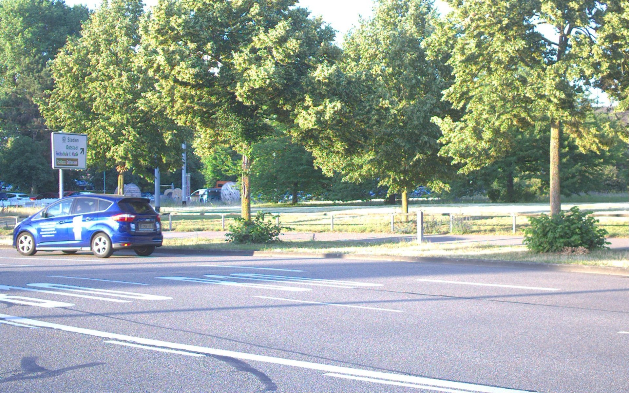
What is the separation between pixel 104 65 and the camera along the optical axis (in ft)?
144

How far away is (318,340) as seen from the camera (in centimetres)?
1188

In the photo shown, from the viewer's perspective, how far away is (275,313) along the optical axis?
14.4m

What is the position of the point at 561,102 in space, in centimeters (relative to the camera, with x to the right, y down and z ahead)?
(547, -196, 2463)

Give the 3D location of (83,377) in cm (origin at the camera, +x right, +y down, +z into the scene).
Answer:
(-190, 153, 935)

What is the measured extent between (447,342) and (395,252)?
16.5 metres

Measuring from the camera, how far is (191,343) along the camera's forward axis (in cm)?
1152

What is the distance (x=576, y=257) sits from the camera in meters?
24.9

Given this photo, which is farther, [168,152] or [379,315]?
[168,152]

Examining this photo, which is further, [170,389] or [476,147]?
[476,147]

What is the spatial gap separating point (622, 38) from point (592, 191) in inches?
1596

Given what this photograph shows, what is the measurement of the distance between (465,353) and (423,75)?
27158mm

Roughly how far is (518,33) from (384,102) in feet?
25.0

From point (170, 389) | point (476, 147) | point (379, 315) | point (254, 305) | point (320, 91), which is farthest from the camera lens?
point (320, 91)

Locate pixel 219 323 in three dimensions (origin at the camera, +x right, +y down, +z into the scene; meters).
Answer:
(-1.09, 1.54, 13.26)

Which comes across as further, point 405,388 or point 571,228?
point 571,228

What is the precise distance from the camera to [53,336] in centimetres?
1209

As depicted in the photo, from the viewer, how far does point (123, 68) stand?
42771 mm

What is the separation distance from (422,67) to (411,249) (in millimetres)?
9287

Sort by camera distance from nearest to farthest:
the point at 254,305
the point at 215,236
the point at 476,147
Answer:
the point at 254,305
the point at 476,147
the point at 215,236

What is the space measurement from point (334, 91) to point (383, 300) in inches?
606

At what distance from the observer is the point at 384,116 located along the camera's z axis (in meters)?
32.0

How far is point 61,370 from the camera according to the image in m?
9.80
